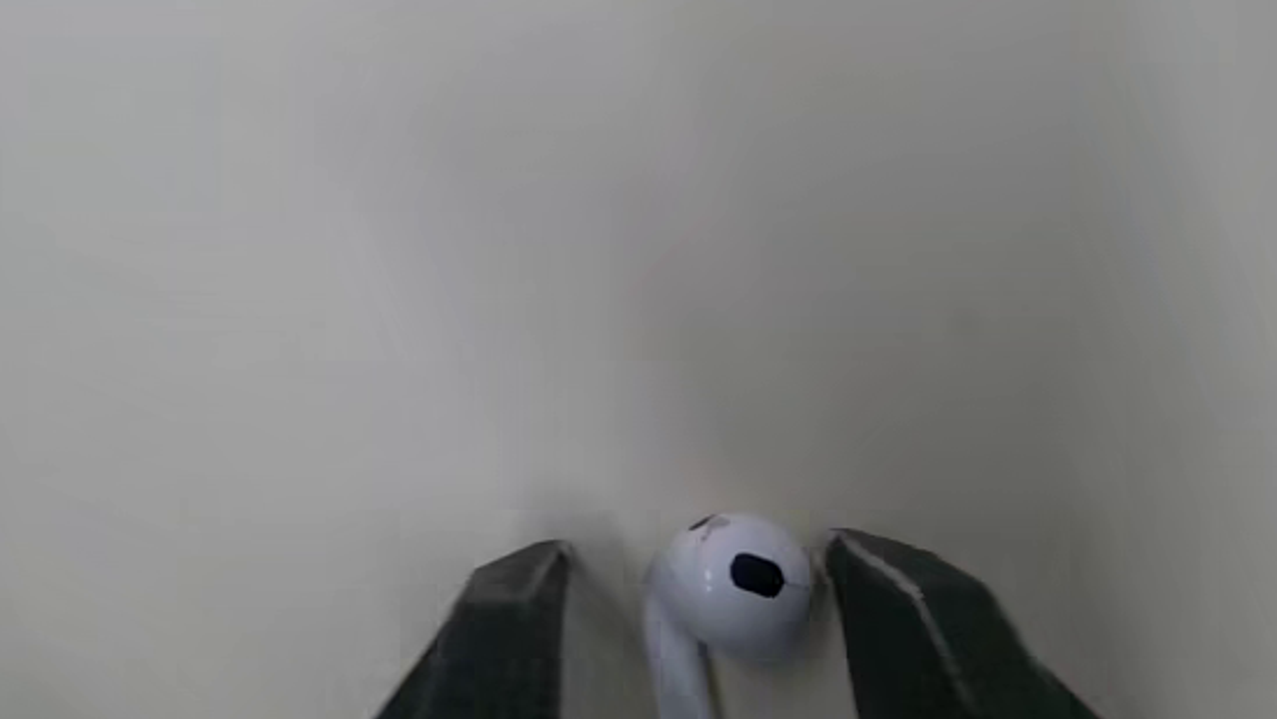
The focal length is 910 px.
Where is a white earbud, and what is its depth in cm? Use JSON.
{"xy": [729, 587], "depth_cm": 9.3}
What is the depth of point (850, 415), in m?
0.09
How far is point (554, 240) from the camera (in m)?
0.10
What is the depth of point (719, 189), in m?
0.09
